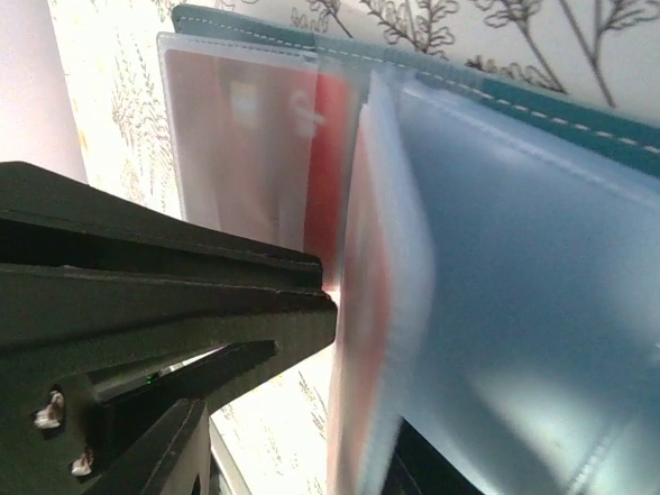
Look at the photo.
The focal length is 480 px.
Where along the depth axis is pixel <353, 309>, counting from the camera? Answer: 9.9 centimeters
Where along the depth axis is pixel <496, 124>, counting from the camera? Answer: 7.7 centimeters
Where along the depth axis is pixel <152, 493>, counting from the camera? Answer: 5.9 centimeters
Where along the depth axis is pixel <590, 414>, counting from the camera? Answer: 7.6 centimeters
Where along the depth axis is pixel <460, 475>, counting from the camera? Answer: 6.3 centimeters
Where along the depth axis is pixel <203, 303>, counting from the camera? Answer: 9.4 centimeters
